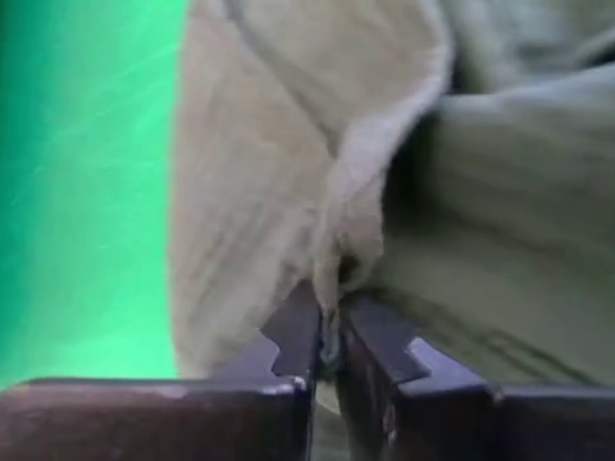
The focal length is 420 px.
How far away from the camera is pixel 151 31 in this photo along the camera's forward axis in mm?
168

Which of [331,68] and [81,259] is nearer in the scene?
[331,68]

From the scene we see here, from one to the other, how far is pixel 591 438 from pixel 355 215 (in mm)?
72

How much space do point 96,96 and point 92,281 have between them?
0.267ft

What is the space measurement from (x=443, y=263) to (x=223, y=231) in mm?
68

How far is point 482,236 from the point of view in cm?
10.9

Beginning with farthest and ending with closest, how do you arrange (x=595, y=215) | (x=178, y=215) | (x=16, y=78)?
1. (x=16, y=78)
2. (x=178, y=215)
3. (x=595, y=215)

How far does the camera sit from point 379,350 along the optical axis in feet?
0.23

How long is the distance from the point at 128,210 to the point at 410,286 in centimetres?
11.6

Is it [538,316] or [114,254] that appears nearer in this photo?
[538,316]

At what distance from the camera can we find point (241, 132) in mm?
135

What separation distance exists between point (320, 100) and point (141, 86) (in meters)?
0.09

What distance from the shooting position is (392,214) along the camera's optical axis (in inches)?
4.50

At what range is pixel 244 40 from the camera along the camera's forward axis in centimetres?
13.5

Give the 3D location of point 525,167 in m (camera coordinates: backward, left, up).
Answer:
(-0.099, -0.050, 0.015)

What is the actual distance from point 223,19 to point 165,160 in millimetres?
56

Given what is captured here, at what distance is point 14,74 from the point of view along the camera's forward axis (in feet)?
0.67

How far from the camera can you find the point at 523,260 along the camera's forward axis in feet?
0.34

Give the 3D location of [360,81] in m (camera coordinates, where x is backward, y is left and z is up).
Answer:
(-0.121, -0.015, 0.043)

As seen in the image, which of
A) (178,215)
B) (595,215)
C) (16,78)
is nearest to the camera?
(595,215)

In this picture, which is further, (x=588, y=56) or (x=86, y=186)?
(x=86, y=186)

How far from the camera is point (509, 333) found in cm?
10.1

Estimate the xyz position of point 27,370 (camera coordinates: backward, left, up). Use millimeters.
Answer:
(-183, 131, -65)
